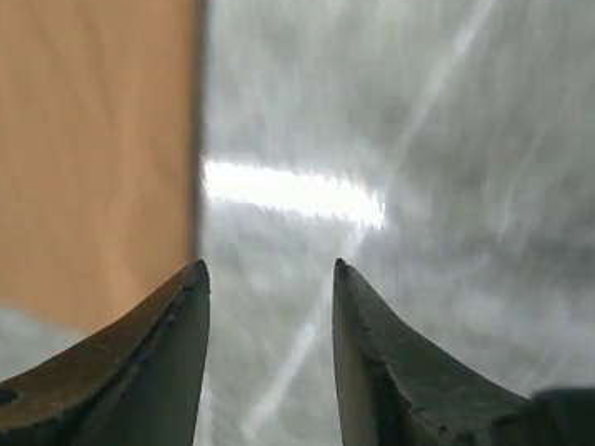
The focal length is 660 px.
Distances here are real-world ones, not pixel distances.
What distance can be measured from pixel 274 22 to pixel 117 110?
0.230 ft

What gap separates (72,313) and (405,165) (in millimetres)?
155

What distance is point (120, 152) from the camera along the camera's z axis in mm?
246

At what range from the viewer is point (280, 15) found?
21.2cm

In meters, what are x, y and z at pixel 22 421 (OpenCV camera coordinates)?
(-0.026, 0.019, 0.062)

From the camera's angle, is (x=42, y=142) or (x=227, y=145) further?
(x=42, y=142)

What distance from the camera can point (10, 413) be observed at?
67mm

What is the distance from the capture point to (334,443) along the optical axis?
0.249 meters

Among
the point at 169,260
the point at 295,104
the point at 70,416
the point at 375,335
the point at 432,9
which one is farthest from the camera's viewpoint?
the point at 169,260

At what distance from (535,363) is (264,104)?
124 millimetres

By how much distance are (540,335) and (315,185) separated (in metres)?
0.088

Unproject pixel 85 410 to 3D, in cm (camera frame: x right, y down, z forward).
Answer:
(-2.3, 2.0, 7.1)

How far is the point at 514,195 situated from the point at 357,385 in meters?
0.124

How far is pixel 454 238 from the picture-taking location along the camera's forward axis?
0.212 metres

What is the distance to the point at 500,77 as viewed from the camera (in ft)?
0.637

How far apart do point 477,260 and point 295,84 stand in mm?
83

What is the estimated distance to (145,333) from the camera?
0.332 ft

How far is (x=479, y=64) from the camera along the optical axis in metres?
0.195

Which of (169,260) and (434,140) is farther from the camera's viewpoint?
(169,260)

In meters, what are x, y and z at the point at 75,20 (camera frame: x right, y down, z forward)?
(-0.081, -0.074, 0.235)

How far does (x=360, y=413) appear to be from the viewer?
0.301ft

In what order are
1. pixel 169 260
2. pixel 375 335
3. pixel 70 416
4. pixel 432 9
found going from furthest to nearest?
pixel 169 260 > pixel 432 9 > pixel 375 335 > pixel 70 416

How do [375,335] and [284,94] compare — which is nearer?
[375,335]
